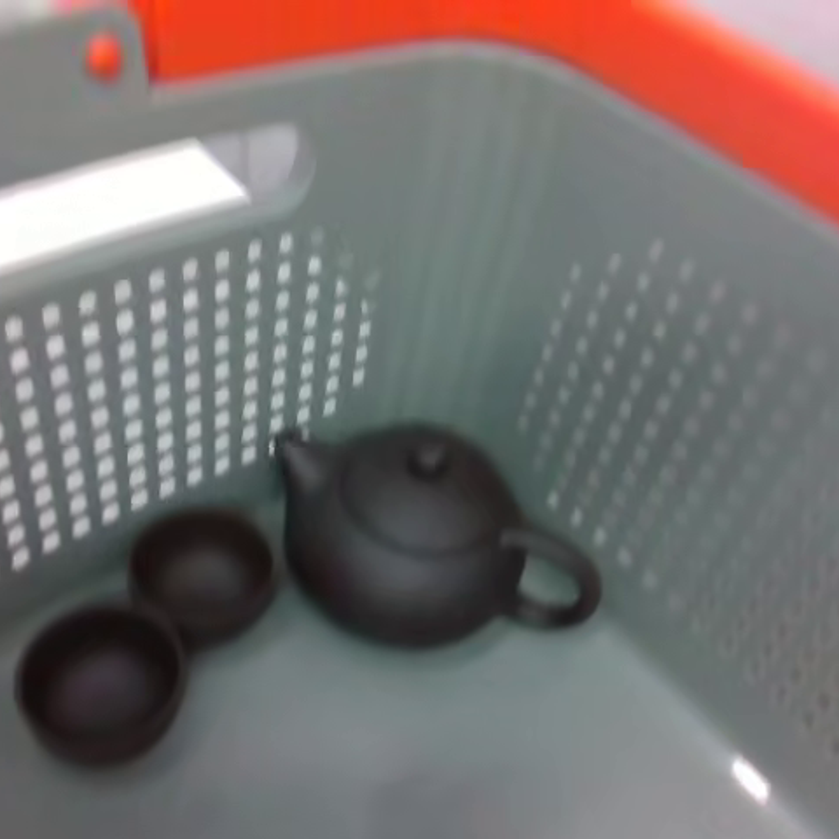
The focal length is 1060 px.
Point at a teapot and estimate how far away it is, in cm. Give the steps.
Position in the image: (411, 542)
Endpoints: (286, 541), (544, 529)
Size in pixels = √((544 − 286)² + (541 − 529)²) = 258 px
Physical size ≈ 8.8 cm
Distance from the camera = focal length × physical size ÷ size in pixels = 1060 × 8.8 ÷ 258 = 36.2 cm
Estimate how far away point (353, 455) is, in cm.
35.6
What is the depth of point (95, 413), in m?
0.311
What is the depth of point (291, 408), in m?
0.360
